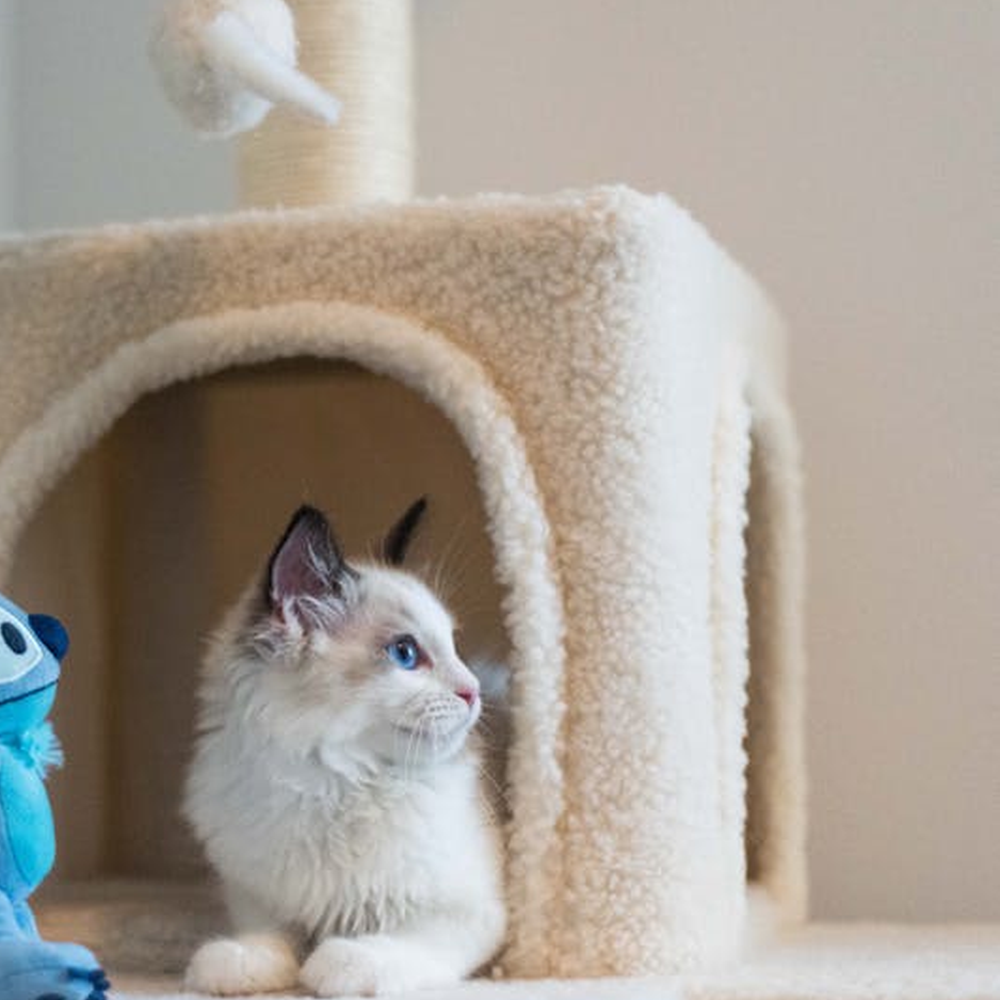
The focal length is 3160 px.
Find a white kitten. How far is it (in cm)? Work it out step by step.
Pixel: (343, 780)
Edges: (313, 509), (358, 991)
Span in the image = √((358 - 313)² + (991 - 509)²) = 484 px
True span ≈ 21.4 cm
Distance = focal length · true span / span in the image = 3160 · 21.4 / 484 = 139.7 cm
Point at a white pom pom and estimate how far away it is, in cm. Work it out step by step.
Pixel: (232, 57)
Edges: (170, 0), (334, 123)
Span in the image = √((334 - 170)² + (123 - 0)²) = 205 px
True span ≈ 8.6 cm
Distance = focal length · true span / span in the image = 3160 · 8.6 / 205 = 132.6 cm
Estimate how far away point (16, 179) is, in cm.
199.8
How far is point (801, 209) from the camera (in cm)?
177.6
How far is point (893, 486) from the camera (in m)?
1.75
